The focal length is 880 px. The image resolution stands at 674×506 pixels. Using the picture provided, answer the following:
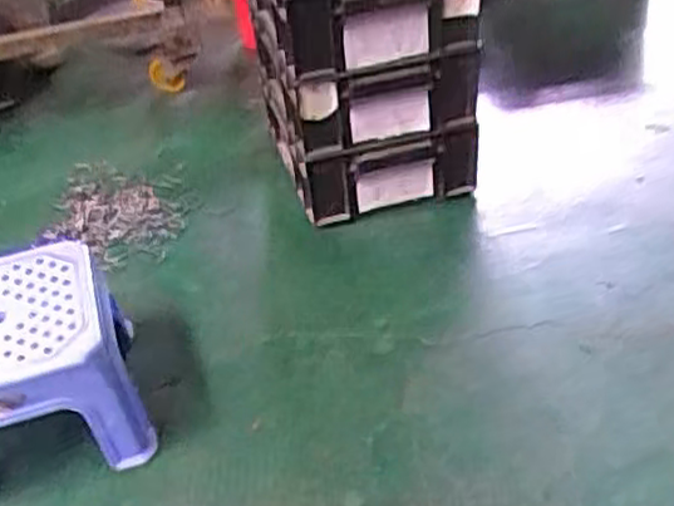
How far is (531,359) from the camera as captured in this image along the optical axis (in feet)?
3.17

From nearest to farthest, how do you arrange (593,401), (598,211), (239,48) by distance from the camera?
(593,401), (598,211), (239,48)

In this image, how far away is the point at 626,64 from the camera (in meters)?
1.59

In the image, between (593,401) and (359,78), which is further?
(359,78)

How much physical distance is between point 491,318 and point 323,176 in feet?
0.96

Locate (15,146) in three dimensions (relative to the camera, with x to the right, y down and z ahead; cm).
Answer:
(-51.0, -16.9, 140.0)

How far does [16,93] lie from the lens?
1606 mm

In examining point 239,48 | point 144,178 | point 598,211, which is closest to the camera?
point 598,211

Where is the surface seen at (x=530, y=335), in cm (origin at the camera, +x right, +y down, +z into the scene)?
(22.1, 9.5, 100.7)

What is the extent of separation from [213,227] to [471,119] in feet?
1.30

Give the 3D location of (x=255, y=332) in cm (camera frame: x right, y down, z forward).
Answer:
(-9.9, 9.6, 106.8)

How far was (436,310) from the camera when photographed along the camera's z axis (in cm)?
106.7

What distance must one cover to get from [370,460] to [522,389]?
179 mm

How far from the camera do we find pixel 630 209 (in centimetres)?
113.5

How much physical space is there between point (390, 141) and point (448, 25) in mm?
183

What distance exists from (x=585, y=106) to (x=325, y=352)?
2.021 ft

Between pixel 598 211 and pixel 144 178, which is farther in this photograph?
pixel 144 178

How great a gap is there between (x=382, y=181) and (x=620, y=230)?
0.31m

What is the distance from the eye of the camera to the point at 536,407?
91.5cm

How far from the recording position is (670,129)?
1284 mm

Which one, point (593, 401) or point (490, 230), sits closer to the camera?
point (593, 401)

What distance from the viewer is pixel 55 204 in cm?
128.4

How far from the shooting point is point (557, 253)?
1109 mm
